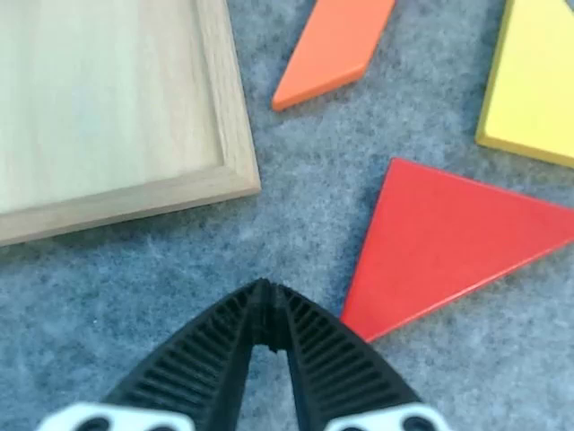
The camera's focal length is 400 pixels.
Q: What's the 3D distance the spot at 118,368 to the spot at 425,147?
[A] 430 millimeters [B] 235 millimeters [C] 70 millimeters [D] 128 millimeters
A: [D]
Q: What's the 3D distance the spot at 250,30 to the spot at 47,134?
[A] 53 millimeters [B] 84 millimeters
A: [B]
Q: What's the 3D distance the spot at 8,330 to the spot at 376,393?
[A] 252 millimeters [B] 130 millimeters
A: [B]
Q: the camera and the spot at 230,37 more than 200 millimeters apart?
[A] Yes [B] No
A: [B]
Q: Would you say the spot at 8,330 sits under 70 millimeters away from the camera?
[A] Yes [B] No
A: [B]
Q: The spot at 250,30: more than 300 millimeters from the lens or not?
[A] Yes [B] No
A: [B]
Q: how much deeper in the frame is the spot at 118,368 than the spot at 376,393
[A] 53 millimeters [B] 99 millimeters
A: [A]
